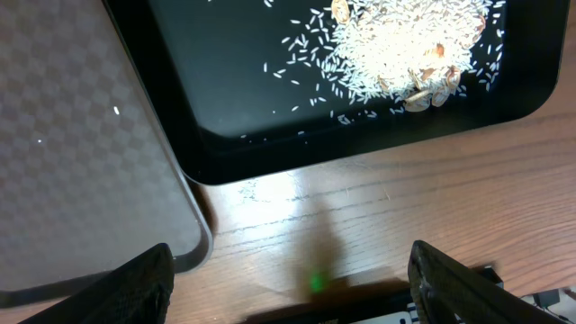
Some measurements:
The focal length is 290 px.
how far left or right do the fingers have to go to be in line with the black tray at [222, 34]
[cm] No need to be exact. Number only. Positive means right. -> -5
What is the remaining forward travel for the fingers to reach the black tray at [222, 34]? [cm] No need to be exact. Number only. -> 17
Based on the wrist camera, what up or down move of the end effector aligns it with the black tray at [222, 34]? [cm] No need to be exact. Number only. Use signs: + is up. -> +7
